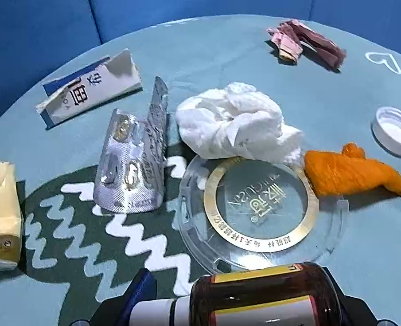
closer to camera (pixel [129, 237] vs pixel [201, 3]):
pixel [129, 237]
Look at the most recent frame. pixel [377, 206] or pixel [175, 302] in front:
pixel [175, 302]
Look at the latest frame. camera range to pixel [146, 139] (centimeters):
13.6
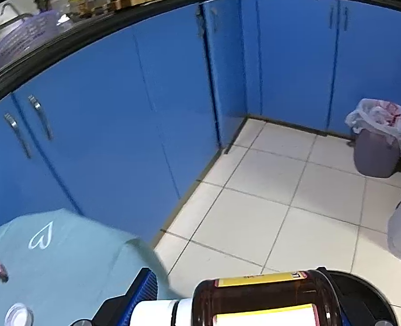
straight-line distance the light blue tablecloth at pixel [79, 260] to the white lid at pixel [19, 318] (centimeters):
11.0
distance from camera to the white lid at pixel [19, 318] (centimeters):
22.8
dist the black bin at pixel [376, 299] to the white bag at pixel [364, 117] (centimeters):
87.1
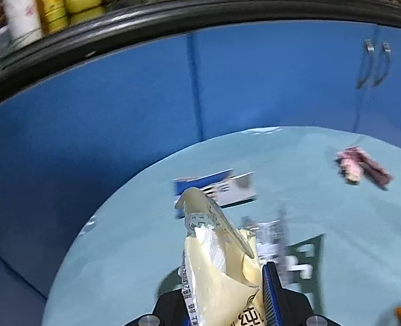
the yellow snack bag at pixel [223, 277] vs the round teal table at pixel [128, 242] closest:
yellow snack bag
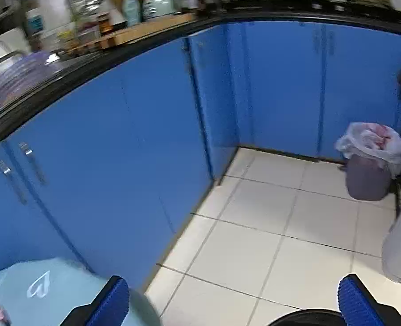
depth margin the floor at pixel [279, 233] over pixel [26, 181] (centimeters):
55.4
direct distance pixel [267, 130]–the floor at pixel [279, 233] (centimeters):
61.1
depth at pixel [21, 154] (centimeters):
49.5
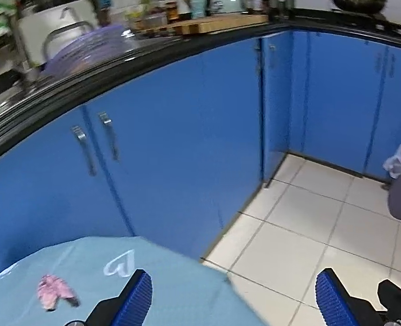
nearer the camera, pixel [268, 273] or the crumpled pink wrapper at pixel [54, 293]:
crumpled pink wrapper at pixel [54, 293]
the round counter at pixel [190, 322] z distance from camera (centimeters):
26.2
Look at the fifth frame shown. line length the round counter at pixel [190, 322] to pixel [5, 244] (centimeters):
36.7
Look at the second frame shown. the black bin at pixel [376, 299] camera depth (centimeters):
31.4
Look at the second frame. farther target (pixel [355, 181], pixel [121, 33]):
pixel [355, 181]
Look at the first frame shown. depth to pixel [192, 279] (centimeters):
11.7
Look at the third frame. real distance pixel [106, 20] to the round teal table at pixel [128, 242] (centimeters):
23.9
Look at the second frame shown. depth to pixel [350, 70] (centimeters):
108.5
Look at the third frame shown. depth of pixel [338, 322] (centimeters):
17.0
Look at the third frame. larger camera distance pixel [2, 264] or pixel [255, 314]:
pixel [2, 264]
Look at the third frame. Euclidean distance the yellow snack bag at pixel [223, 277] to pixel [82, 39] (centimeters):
27.3
